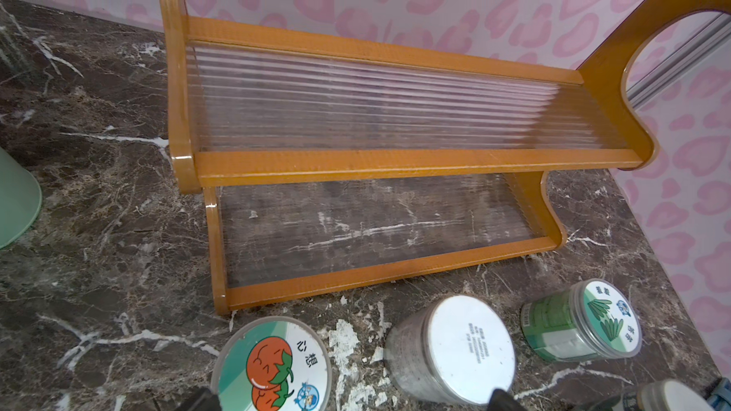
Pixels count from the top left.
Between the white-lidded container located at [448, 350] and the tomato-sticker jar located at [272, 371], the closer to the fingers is the tomato-sticker jar.
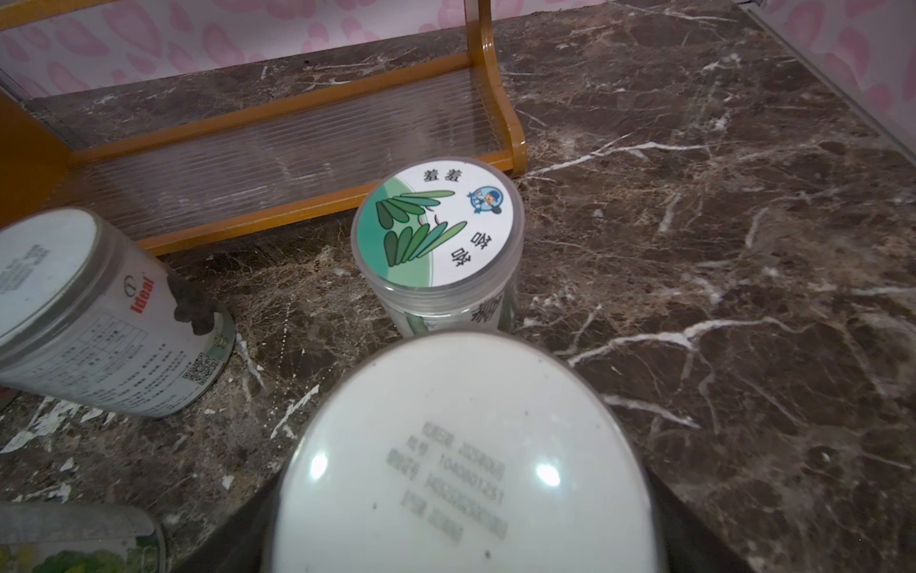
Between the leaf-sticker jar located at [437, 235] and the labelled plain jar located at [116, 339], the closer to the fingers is the leaf-sticker jar.
